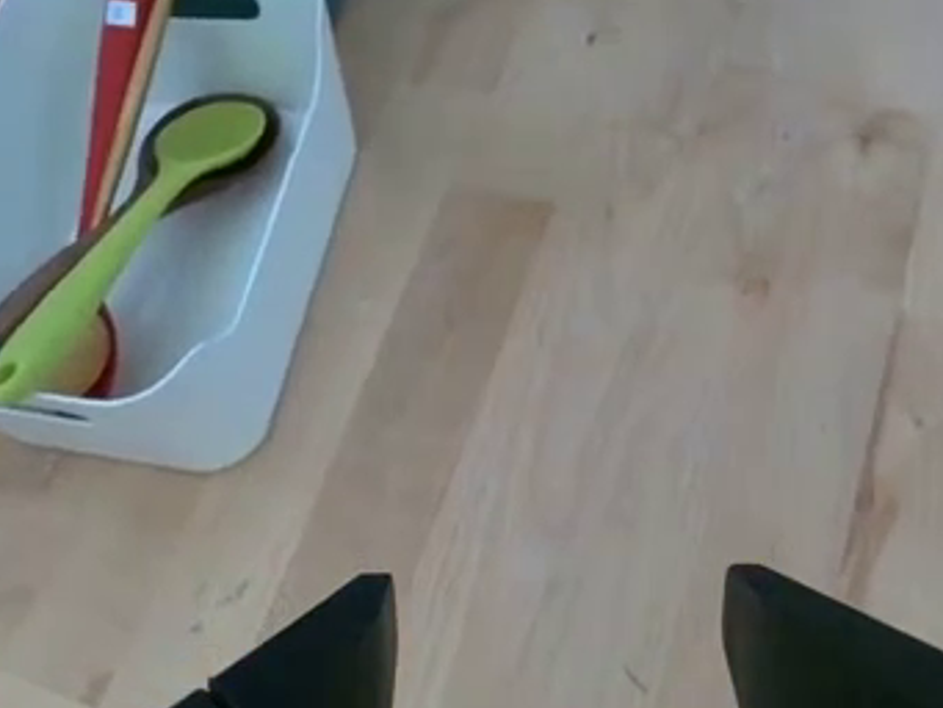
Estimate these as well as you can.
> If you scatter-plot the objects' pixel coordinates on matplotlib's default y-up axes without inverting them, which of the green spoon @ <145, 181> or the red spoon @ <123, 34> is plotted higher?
the green spoon
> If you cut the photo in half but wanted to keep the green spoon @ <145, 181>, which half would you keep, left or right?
left
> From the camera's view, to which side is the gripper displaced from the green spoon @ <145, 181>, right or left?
right
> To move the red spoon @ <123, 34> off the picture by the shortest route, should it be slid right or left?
left
